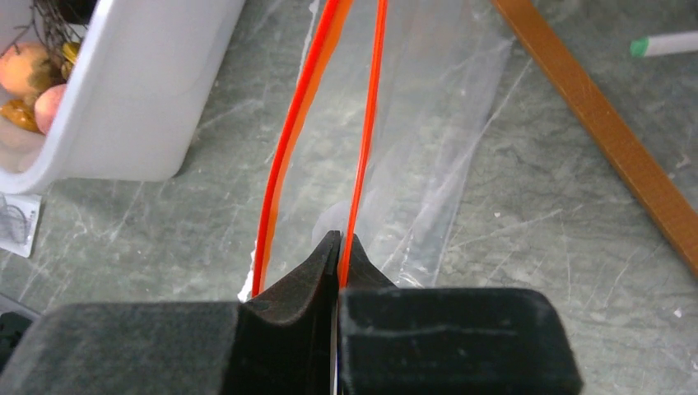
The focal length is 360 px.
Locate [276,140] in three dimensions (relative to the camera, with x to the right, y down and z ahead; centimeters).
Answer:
(-8.0, -5.6, 36.2)

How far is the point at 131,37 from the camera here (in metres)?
0.273

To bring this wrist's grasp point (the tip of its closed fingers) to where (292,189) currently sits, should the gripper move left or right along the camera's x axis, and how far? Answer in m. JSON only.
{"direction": "left", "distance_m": 0.056}

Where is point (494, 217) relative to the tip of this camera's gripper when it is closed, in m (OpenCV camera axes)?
(0.119, -0.001, 0.141)

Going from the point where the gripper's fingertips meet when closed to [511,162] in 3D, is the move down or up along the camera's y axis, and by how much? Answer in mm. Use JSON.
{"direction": "up", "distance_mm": 46}

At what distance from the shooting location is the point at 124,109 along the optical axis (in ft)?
0.969

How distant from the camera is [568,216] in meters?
0.273

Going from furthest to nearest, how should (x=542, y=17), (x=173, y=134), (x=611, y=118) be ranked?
1. (x=173, y=134)
2. (x=542, y=17)
3. (x=611, y=118)

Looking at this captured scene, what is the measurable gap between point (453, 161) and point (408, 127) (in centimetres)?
5.1

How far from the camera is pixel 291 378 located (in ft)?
0.179

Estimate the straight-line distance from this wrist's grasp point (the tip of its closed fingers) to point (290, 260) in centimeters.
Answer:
20.8

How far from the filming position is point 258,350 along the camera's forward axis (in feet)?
0.126

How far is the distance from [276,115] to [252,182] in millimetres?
73

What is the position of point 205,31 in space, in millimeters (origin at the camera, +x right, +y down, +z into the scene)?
(-146, -159, 344)

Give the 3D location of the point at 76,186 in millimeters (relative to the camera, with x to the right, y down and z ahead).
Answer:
(-356, -12, 450)

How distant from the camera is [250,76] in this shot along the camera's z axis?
0.381 meters

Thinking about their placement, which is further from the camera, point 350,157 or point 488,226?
point 350,157

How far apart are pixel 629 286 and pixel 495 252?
93 millimetres

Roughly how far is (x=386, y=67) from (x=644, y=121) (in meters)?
0.209

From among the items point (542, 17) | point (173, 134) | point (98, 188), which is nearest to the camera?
point (542, 17)

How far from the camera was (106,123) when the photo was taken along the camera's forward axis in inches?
11.23

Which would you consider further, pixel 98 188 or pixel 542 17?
pixel 98 188

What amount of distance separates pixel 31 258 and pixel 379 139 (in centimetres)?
48.7

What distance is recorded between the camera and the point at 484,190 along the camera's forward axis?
29.5 centimetres

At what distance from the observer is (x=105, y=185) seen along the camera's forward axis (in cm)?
43.3

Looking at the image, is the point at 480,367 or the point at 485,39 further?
the point at 485,39

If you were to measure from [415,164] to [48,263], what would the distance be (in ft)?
1.580
